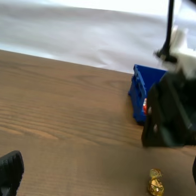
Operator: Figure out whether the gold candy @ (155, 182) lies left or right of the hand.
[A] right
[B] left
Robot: A
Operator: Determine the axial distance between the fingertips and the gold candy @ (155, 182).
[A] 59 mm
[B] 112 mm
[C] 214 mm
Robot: B
